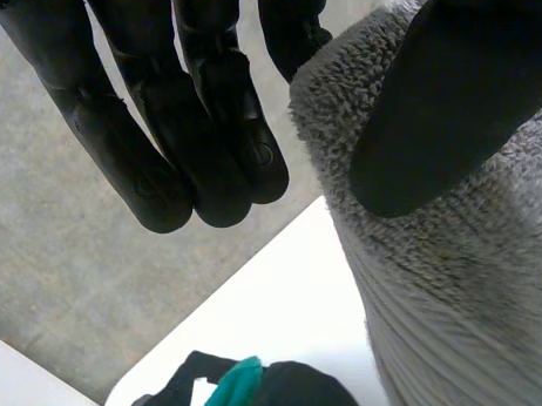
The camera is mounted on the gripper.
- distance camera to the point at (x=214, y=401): 43 cm
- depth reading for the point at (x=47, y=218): 62 cm
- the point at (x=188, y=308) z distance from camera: 73 cm
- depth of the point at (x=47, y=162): 59 cm
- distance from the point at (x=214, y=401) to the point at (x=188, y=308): 31 cm
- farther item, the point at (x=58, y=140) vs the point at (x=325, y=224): the point at (x=325, y=224)
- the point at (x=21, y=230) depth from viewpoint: 61 cm
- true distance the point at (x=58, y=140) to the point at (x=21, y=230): 13 cm
